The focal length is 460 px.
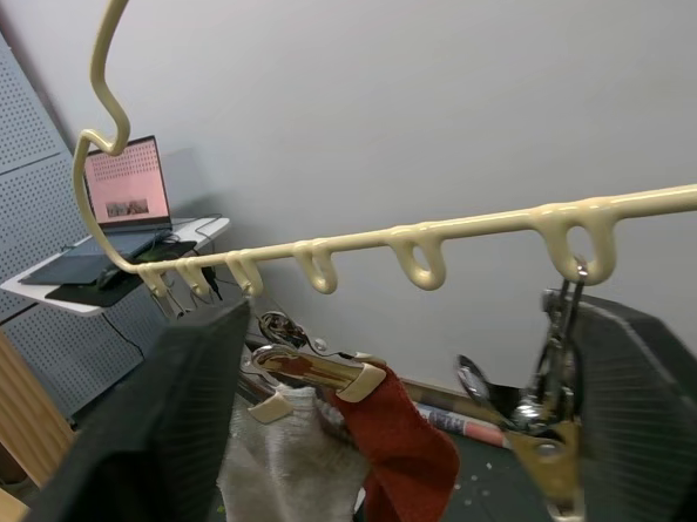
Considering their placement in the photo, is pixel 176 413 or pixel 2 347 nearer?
pixel 176 413

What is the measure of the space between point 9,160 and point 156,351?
1649 millimetres

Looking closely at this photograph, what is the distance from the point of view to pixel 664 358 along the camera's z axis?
0.228ft

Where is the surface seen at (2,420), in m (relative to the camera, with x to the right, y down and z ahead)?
(-0.299, 0.138, 0.401)

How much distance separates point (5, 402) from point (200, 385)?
434mm

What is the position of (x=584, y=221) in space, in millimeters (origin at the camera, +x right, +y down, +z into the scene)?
(48, -8, 91)

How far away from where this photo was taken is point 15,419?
0.405 m

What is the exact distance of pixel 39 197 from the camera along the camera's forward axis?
1429 millimetres

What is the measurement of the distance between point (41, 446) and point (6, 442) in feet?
0.088

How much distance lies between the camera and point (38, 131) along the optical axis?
1.416m

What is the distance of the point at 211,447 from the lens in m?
0.081

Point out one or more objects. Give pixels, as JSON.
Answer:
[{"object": "clips", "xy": [547, 431]}]

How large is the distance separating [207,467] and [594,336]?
0.076m

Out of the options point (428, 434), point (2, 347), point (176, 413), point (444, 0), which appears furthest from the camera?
point (444, 0)

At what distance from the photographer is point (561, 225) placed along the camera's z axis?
0.093 metres

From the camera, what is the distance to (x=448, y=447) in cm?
16.8

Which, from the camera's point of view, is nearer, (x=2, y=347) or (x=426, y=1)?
(x=2, y=347)

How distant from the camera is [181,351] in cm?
7.4
